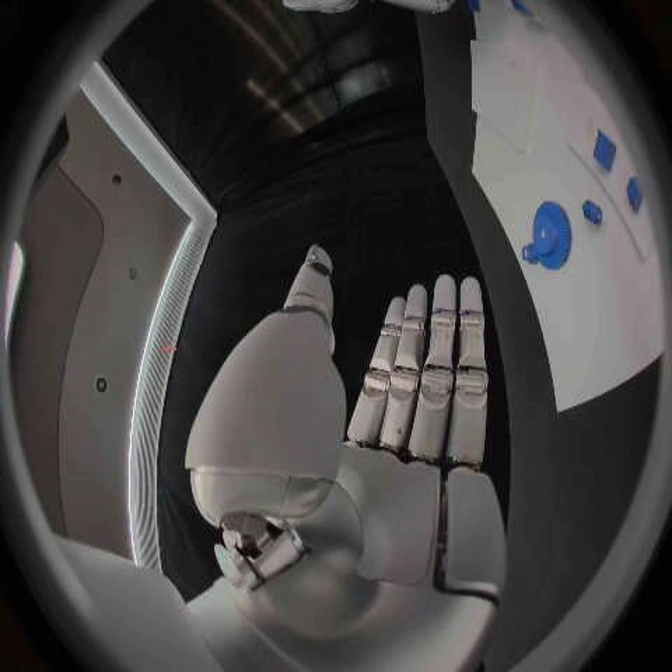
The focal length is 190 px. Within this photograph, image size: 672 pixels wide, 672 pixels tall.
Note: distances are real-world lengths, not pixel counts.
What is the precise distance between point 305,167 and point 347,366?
1227 millimetres

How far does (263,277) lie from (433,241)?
0.86 meters

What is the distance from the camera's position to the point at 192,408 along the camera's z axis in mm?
987

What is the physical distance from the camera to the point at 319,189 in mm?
1028

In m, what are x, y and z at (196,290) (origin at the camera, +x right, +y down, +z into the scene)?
(-1.237, -0.326, 1.379)

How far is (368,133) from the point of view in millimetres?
943

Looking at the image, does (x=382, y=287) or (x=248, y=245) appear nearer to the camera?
(x=382, y=287)

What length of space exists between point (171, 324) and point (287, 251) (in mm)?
1210

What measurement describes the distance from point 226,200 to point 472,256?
7.107ft

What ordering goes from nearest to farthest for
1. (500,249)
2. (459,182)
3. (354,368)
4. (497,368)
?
(500,249) < (459,182) < (497,368) < (354,368)

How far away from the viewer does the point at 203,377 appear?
3.300ft

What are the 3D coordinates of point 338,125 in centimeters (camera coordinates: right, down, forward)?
(-0.7, -109.9, 95.2)

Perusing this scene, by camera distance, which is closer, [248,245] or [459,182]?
[459,182]

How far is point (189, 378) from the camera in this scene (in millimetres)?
1079

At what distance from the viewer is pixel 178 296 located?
1.33m

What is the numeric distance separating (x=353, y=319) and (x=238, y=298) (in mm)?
751

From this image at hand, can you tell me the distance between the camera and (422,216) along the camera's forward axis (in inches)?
27.87

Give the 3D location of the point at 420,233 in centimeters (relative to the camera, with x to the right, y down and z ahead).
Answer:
(32.8, -33.7, 69.1)

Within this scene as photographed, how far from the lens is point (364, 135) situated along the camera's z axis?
0.96m

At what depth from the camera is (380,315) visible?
0.67 metres

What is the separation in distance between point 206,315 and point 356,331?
1.12m

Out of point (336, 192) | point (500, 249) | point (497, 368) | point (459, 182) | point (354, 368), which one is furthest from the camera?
point (336, 192)

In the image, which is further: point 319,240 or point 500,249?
point 319,240
